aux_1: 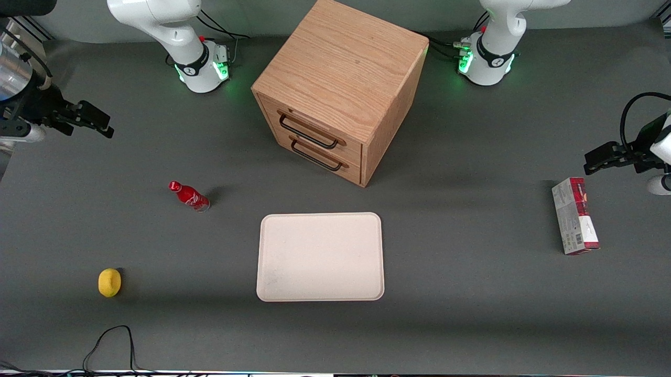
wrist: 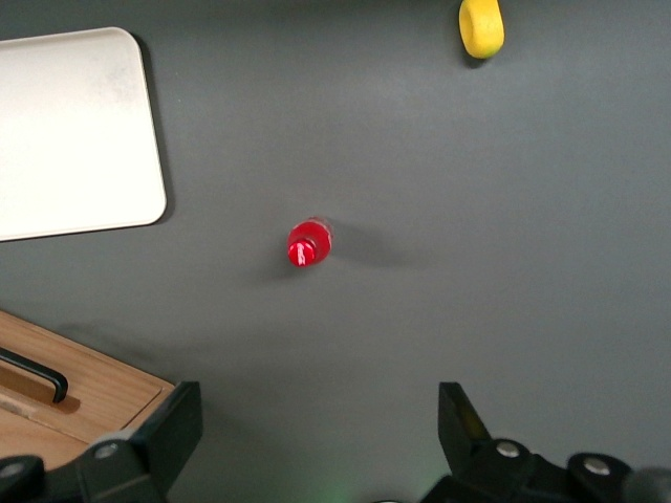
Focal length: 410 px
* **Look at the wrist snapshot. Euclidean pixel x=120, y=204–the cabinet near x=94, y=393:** 26.6 cm
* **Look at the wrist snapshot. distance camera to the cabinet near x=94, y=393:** 54.5 cm
